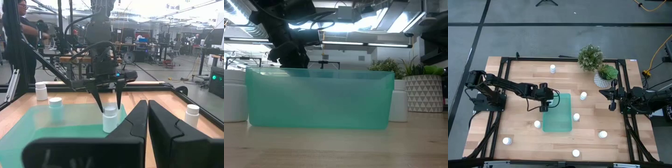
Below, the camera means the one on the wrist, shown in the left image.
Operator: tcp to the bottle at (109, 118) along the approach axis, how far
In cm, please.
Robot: 26.3
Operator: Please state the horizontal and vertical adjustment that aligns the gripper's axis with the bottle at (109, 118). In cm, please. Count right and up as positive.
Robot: [-7.4, -17.7]
